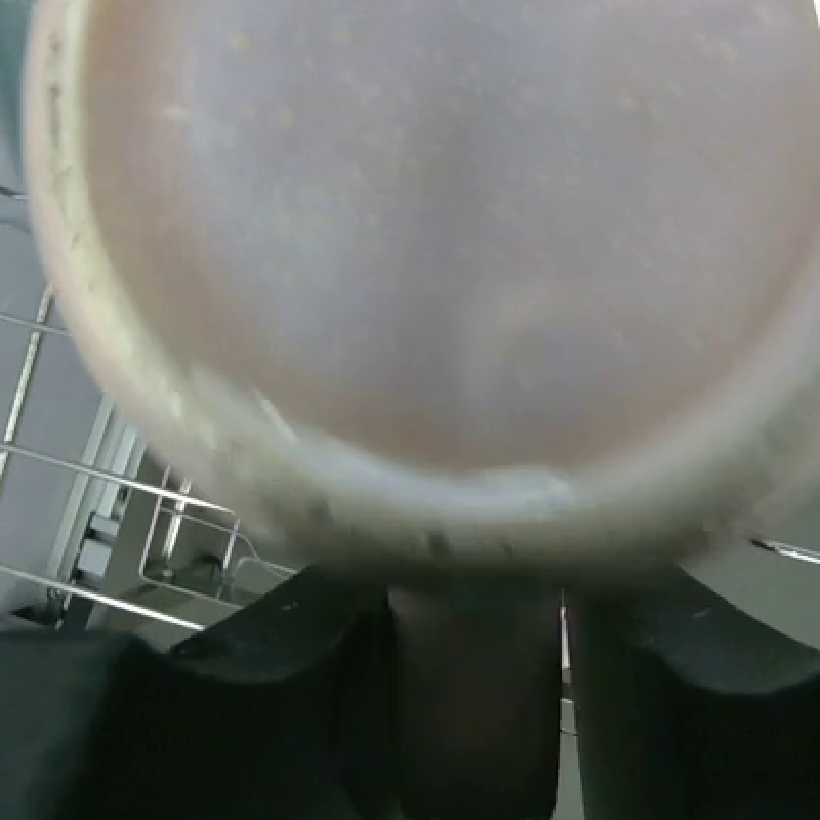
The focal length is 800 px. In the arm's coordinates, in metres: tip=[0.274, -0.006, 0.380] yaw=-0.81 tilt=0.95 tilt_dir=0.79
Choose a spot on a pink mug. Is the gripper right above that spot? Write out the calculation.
Pink mug: pixel (482, 208)
Where the gripper would land: (497, 496)
Gap right in the picture ≈ 0.003 m
Gap up in the picture ≈ 0.035 m
Picture right, in the arm's axes = (cos(yaw), sin(yaw)) = (cos(-0.81), sin(-0.81)) = (0.689, -0.724)
Picture up, in the arm's axes = (-sin(yaw), cos(yaw)) = (0.724, 0.689)
Move = gap right × picture right + gap up × picture up = 0.003 × (0.689, -0.724) + 0.035 × (0.724, 0.689) = (0.027, 0.022) m
Goal = tip + move = (0.274, -0.006) + (0.027, 0.022) = (0.301, 0.016) m
Length of the move = √(0.027² + 0.022²) = 0.035 m
Lined up (within 0.02 m)? 0.035 ≥ 0.02, so no
